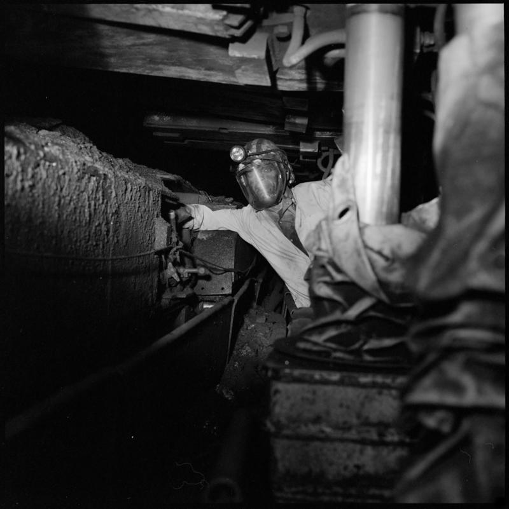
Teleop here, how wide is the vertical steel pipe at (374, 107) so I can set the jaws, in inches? 5.7 in, roughly.
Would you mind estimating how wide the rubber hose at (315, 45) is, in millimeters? Probably around 43 mm.
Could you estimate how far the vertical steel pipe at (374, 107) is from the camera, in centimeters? Maybe 114.9 cm.
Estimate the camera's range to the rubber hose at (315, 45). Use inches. Its depth is about 54.1 in.
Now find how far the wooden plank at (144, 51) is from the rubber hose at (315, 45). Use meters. About 0.593 m apart.
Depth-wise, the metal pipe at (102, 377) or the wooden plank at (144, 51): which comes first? It's the metal pipe.
